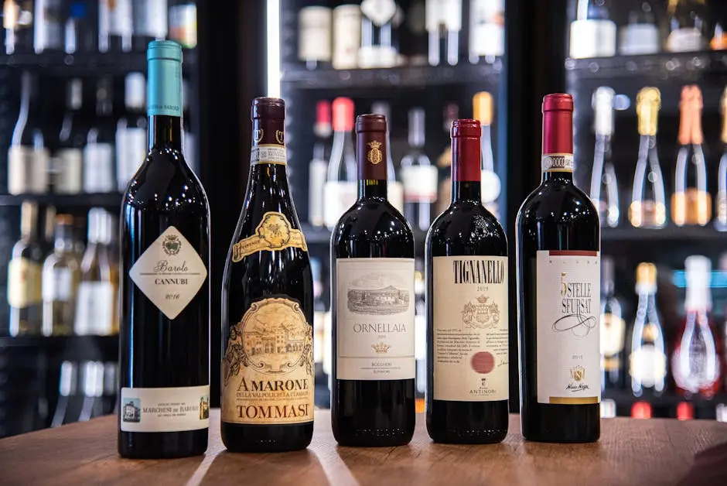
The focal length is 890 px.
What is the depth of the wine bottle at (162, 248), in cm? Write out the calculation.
Endpoints: (167, 41), (162, 458)
Actual size ≈ 35.2 cm
Size in pixels = sqrt((167 - 162)^2 + (458 - 41)^2) = 417 px
Distance from the camera = focal length * actual size / size in pixels = 890 * 35.2 / 417 = 75.1 cm
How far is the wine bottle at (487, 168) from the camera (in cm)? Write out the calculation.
Endpoints: (482, 91), (493, 214)
Actual size ≈ 29.9 cm
Size in pixels = sqrt((493 - 482)^2 + (214 - 91)^2) = 123 px
Distance from the camera = focal length * actual size / size in pixels = 890 * 29.9 / 123 = 216.3 cm
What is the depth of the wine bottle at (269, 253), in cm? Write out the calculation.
Endpoints: (269, 97), (266, 451)
Actual size ≈ 31.2 cm
Size in pixels = sqrt((269 - 266)^2 + (451 - 97)^2) = 354 px
Distance from the camera = focal length * actual size / size in pixels = 890 * 31.2 / 354 = 78.4 cm
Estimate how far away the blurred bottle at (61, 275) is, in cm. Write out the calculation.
Endpoints: (64, 214), (57, 335)
Actual size ≈ 31.9 cm
Size in pixels = sqrt((64 - 57)^2 + (335 - 214)^2) = 121 px
Distance from the camera = focal length * actual size / size in pixels = 890 * 31.9 / 121 = 234.6 cm
